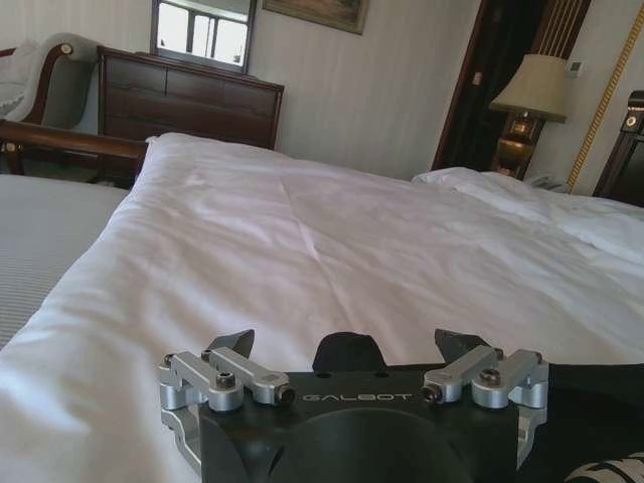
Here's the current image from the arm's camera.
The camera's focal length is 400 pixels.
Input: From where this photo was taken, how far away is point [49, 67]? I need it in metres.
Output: About 2.162 m.
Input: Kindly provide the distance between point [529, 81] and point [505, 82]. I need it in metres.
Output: About 1.275 m.
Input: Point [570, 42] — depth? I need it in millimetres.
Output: About 2386 mm.
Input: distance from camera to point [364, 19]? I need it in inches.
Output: About 123.5 in.
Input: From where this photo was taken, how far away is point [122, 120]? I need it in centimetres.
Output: About 255.3 cm.
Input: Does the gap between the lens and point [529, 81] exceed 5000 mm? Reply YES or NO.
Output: NO.
